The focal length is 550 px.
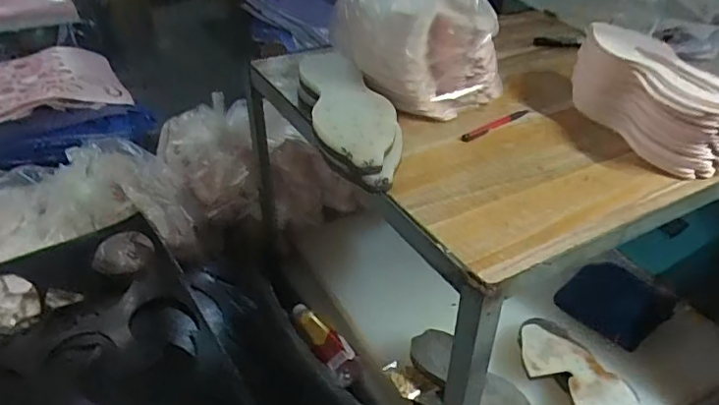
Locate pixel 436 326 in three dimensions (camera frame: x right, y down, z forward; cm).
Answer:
(13.2, 21.3, 94.4)

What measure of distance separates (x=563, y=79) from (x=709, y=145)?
0.871 ft

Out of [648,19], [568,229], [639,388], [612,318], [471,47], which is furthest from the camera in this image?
[612,318]

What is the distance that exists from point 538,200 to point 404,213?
0.514 ft

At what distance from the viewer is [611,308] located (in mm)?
1091

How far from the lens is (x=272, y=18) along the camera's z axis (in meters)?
1.683

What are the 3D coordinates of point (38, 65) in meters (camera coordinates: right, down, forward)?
(-1.010, -0.431, 1.735)

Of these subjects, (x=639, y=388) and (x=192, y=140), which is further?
(x=192, y=140)

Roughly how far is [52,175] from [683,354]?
1.144 meters

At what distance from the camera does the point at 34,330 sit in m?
0.823

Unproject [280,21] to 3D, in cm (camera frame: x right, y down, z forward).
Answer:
(-23.9, -54.9, 166.8)

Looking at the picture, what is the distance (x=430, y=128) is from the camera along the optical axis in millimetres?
732

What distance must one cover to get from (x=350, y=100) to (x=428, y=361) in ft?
1.456

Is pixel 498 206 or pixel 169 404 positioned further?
pixel 169 404

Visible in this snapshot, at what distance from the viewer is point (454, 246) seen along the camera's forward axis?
21.33 inches

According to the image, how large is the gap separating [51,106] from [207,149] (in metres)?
0.776

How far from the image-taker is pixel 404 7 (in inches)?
25.85

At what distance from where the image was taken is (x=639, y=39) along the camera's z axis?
729 mm

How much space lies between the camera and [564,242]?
55.9 cm

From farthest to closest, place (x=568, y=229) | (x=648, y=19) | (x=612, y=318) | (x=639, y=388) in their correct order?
1. (x=612, y=318)
2. (x=648, y=19)
3. (x=639, y=388)
4. (x=568, y=229)

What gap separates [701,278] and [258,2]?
1370 mm

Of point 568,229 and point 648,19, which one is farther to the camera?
point 648,19

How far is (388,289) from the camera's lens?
1.053 meters
